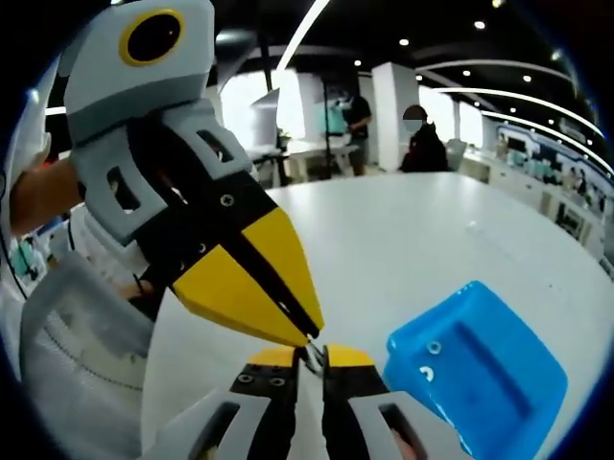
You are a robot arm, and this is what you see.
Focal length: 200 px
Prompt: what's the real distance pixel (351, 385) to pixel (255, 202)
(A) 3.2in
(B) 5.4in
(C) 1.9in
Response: A

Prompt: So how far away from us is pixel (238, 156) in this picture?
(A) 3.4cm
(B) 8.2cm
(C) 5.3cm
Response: B

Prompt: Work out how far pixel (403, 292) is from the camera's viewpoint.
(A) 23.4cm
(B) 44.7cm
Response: A

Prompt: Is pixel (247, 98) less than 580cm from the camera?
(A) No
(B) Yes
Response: B

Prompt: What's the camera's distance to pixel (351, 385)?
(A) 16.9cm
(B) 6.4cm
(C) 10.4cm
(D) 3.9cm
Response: B

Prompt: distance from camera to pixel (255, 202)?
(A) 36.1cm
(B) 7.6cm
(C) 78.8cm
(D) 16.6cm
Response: B

